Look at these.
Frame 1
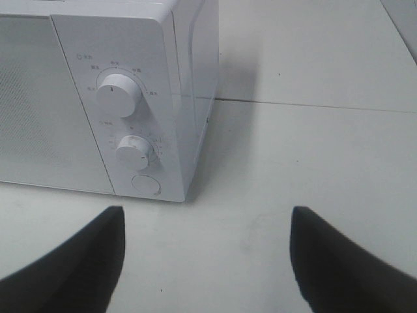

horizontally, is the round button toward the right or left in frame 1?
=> left
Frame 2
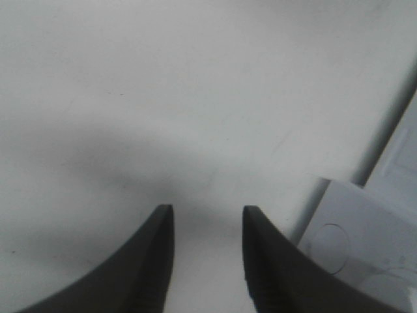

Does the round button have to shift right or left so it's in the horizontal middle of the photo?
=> left
